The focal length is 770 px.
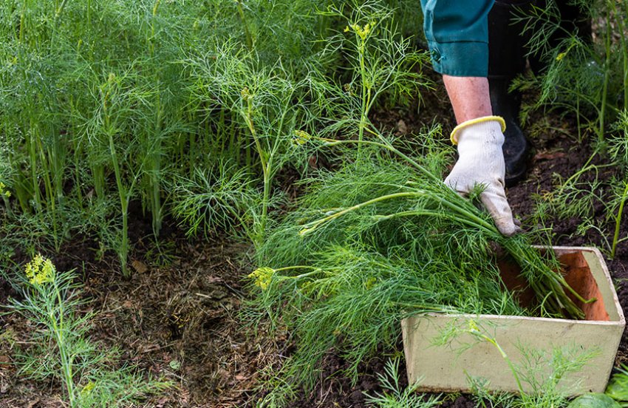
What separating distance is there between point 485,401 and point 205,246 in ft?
4.47

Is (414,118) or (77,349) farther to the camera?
(414,118)

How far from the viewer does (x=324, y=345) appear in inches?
94.7

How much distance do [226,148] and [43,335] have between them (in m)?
1.24

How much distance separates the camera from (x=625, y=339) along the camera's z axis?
253 cm

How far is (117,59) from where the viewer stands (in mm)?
2693

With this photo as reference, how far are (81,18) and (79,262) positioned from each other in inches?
36.4

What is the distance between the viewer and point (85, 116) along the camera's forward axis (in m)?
2.89

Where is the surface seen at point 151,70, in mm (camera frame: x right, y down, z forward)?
(-601, -494, 2848)

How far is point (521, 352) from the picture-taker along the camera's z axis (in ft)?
7.07

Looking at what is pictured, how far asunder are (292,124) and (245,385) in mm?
901

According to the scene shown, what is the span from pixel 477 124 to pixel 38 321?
5.11 ft

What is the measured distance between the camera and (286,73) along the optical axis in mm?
2904

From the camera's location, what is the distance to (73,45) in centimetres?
277

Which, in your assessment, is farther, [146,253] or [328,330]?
[146,253]

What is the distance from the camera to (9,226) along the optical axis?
2936mm

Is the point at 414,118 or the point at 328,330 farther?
the point at 414,118

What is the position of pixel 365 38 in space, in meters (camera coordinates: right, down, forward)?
(0.16, -0.52, 2.42)

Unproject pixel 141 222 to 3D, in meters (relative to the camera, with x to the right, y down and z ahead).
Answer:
(-0.72, 0.08, 3.19)

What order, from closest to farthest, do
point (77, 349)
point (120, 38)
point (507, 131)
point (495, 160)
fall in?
1. point (77, 349)
2. point (495, 160)
3. point (120, 38)
4. point (507, 131)

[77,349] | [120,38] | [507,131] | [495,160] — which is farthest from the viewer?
[507,131]

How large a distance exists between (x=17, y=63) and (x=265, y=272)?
119 centimetres

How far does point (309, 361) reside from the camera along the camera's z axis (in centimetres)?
242
